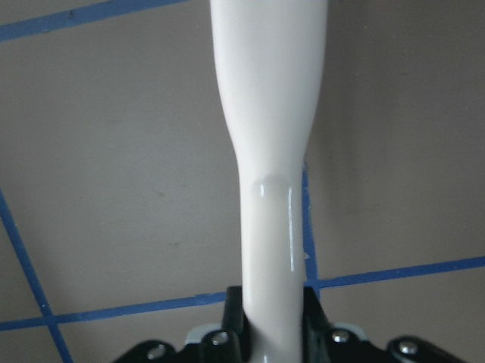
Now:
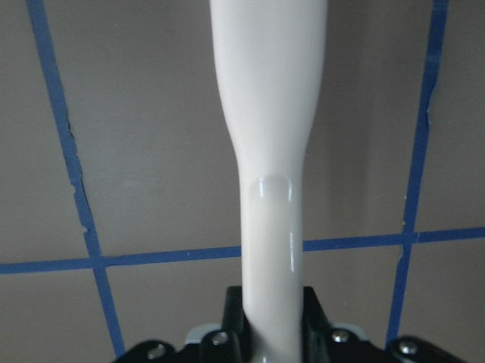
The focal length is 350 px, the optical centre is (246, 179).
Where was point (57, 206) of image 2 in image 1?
hidden
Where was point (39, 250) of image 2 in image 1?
hidden
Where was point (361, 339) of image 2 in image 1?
on the gripper
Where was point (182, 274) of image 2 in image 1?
[383, 292]
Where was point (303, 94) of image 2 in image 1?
moved
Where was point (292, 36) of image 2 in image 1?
moved
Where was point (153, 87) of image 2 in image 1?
[376, 124]
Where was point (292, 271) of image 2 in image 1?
moved
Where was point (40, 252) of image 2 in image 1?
hidden
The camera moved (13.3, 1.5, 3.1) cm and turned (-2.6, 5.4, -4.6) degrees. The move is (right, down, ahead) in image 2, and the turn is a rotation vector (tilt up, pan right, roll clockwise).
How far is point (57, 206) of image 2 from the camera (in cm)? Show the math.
Match in image 1: hidden, so can't triangulate
Depth ~ 25.3 cm
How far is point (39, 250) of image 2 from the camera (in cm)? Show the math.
Match in image 1: hidden, so can't triangulate
Depth ~ 26.8 cm
